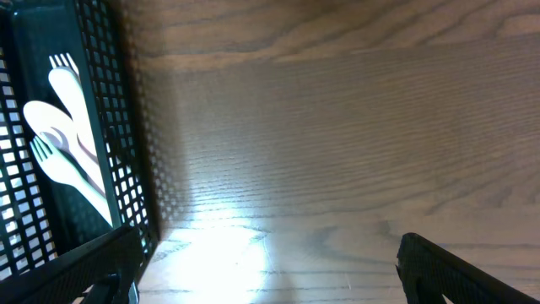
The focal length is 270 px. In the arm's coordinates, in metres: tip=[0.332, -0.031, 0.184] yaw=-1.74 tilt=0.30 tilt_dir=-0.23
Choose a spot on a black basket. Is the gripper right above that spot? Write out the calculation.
Black basket: at (51, 220)
Going straight down, the gripper lands at: (265, 160)
Gap right in the picture ≈ -0.222 m
Gap up in the picture ≈ -0.062 m
Picture right, in the arm's axes = (cos(yaw), sin(yaw)) = (cos(-1.74), sin(-1.74)) = (-0.168, -0.986)
Picture up, in the arm's axes = (-sin(yaw), cos(yaw)) = (0.986, -0.168)
Move = gap right · picture right + gap up · picture up = -0.222 · (-0.168, -0.986) + (-0.062) · (0.986, -0.168) = (-0.024, 0.229) m
Goal = tip + move = (0.332, -0.031) + (-0.024, 0.229) = (0.308, 0.198) m
Distance to move = √((-0.024)² + 0.229²) = 0.230 m
Lined up (within 0.02 m)? 0.230 ≥ 0.02, so no
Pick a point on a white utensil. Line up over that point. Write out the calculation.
White utensil: at (61, 170)
Going straight down, the gripper lands at: (265, 160)
Gap right in the picture ≈ -0.197 m
Gap up in the picture ≈ -0.005 m
Picture right, in the arm's axes = (cos(yaw), sin(yaw)) = (cos(-1.74), sin(-1.74)) = (-0.168, -0.986)
Picture up, in the arm's axes = (-sin(yaw), cos(yaw)) = (0.986, -0.168)
Move = gap right · picture right + gap up · picture up = -0.197 · (-0.168, -0.986) + (-0.005) · (0.986, -0.168) = (0.028, 0.195) m
Goal = tip + move = (0.332, -0.031) + (0.028, 0.195) = (0.360, 0.164) m
Distance to move = √(0.028² + 0.195²) = 0.197 m
Lined up to begin with (within 0.02 m)? 0.197 ≥ 0.02, so no
